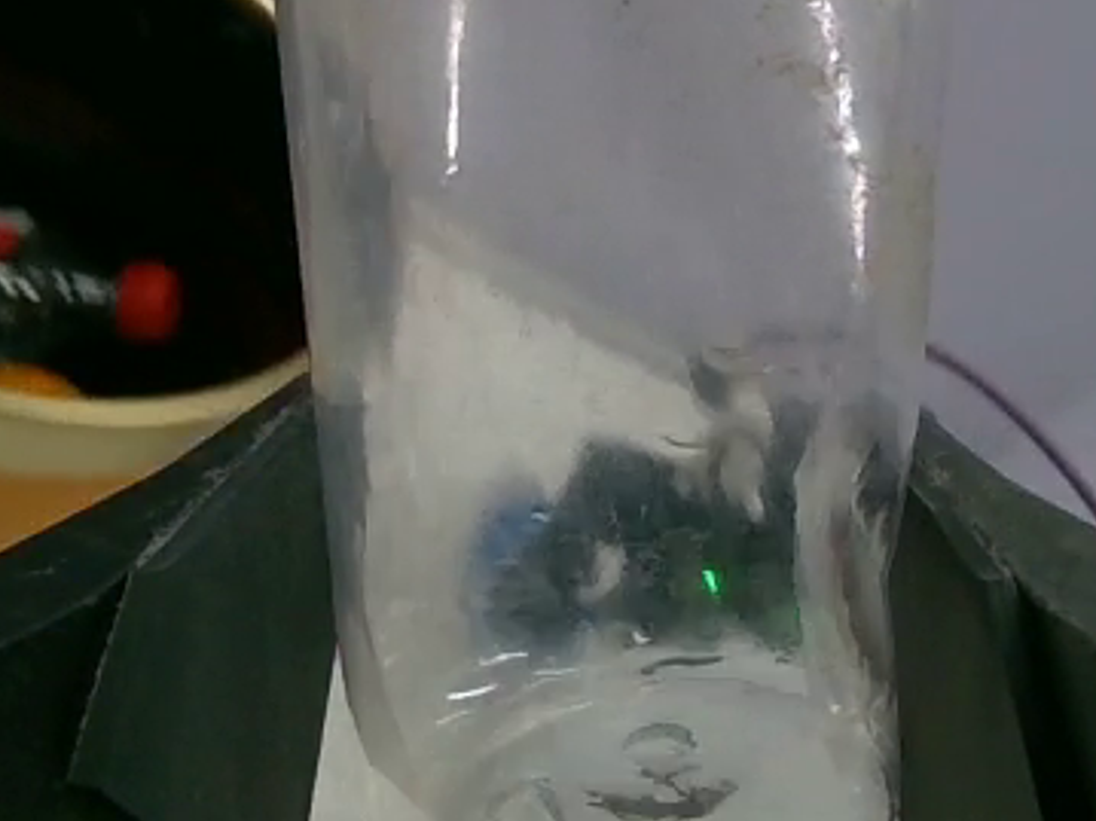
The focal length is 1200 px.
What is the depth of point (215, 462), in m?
0.117
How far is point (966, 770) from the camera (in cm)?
9.8
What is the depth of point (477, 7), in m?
0.105
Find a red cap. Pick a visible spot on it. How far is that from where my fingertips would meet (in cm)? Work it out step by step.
Where the fingertips would meet: at (614, 413), depth ≈ 14.9 cm
Red cap: at (148, 288), depth ≈ 47.8 cm
Ahead = object depth - fingertip depth = 47.8 - 14.9 = 32.9 cm
Right of the fingertips ≈ -20.1 cm
Down from the fingertips ≈ -1.4 cm
Straight-line distance = √(ahead² + right² + down²) = √(32.9² + (-20.1)² + (-1.4)²) = 38.6 cm
